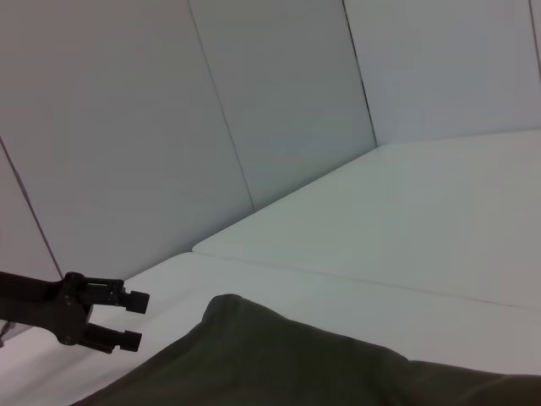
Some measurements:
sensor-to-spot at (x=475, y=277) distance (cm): 52.8
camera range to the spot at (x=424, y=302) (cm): 51.0
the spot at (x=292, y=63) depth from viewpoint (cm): 110.5
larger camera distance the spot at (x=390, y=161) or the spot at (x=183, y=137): spot at (x=390, y=161)
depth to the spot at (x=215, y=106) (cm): 99.2
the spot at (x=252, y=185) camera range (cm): 105.6
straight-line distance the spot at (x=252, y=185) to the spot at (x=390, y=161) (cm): 30.4
